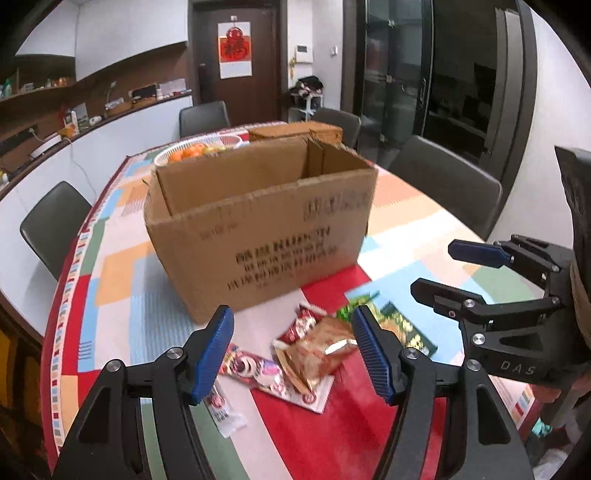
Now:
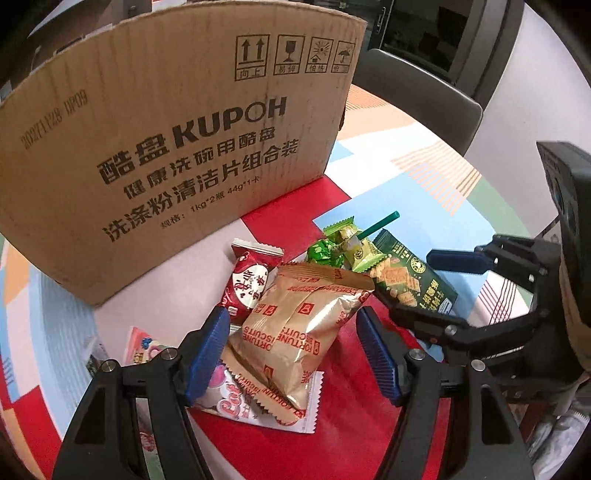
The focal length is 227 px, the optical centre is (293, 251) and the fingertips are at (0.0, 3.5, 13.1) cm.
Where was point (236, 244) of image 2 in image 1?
[302, 304]
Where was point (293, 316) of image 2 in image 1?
[322, 344]
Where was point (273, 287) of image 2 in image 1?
[315, 327]
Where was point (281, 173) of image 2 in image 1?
[326, 264]
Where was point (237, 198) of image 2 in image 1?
[300, 276]
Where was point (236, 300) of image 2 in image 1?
[295, 332]
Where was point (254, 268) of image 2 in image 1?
[308, 318]
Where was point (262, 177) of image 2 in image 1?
[314, 266]
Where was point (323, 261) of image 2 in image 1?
[344, 317]
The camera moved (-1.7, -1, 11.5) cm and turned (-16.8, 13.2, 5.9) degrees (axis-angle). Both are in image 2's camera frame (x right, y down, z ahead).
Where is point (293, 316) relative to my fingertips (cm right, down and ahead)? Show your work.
In image 1: (322, 344)
Lens distortion: too large to triangulate
Depth ≈ 10.0 cm
Right of the camera = (x - centre x) * depth / focal length = (293 - 293) * 10.0 / 227 = 0.0 cm
Down from the camera = (y - centre y) * depth / focal length = (316 - 251) * 10.0 / 227 = 2.9 cm
Offset = (right, down, depth) - fingertips = (0.0, 2.9, 10.0) - (0.0, 3.5, 13.1) = (0.0, -0.6, -3.1) cm
Is that point where the fingertips would close? maybe
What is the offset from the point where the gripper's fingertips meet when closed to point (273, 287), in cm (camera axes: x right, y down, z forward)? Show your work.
In image 1: (315, 327)
Lens distortion: too large to triangulate
Depth ≈ 12.2 cm
Right of the camera = (x - centre x) * depth / focal length = (273 - 293) * 12.2 / 227 = -1.1 cm
Down from the camera = (y - centre y) * depth / focal length = (287 - 251) * 12.2 / 227 = 1.9 cm
Offset = (right, down, depth) - fingertips = (-1.1, 1.9, 12.2) - (0.0, 3.5, 13.1) = (-1.1, -1.6, -0.9) cm
Is that point where the fingertips would close? maybe
